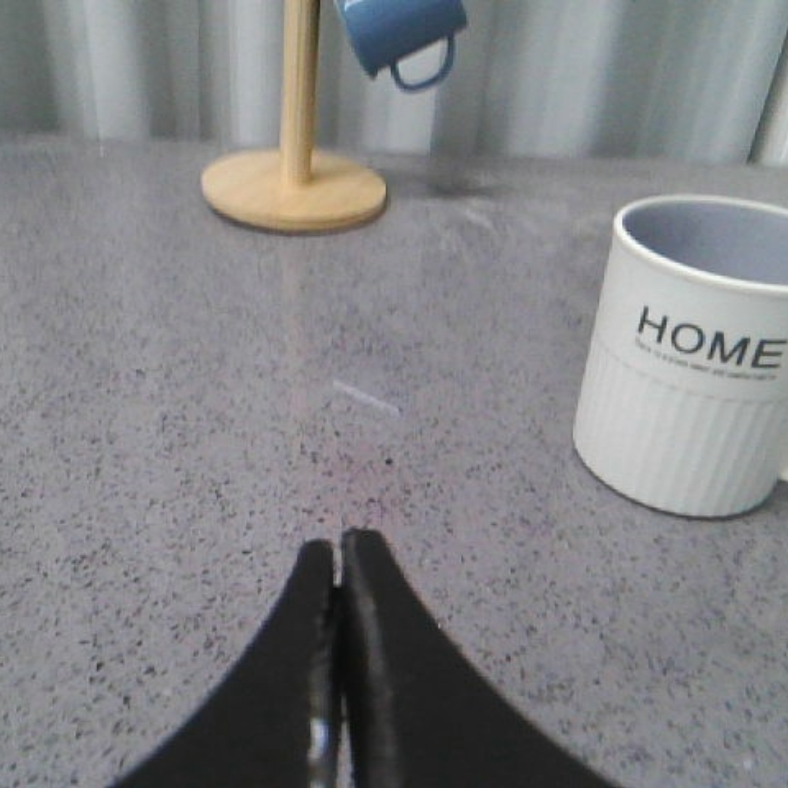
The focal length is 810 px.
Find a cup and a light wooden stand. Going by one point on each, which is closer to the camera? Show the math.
Cup: at (729, 311), depth ≈ 25.2 cm
Light wooden stand: at (294, 187), depth ≈ 54.6 cm
Comparison: 25.2 < 54.6
Closer: cup
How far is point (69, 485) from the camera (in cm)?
30.3
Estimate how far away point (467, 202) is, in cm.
57.3
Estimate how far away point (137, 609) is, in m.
0.255
